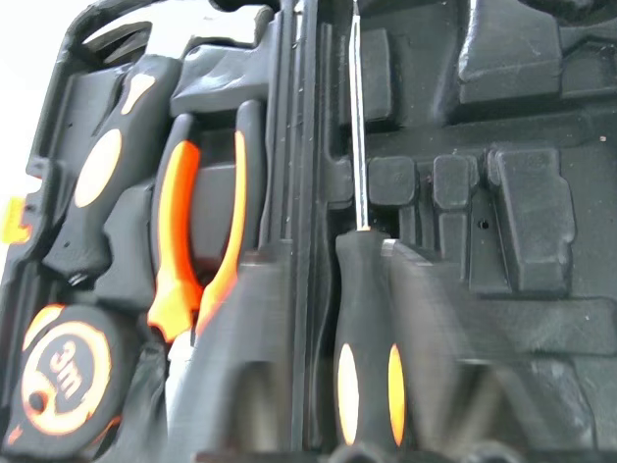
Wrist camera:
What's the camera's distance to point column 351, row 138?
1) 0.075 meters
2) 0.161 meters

2

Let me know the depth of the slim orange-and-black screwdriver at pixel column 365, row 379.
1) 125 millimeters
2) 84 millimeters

1

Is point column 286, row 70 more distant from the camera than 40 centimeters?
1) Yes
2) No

2

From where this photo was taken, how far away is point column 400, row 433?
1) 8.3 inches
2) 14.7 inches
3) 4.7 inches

3

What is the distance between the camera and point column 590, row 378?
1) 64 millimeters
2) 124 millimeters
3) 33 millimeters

2

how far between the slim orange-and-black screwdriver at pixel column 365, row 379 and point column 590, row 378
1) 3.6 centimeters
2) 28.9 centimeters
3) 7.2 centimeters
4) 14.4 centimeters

3

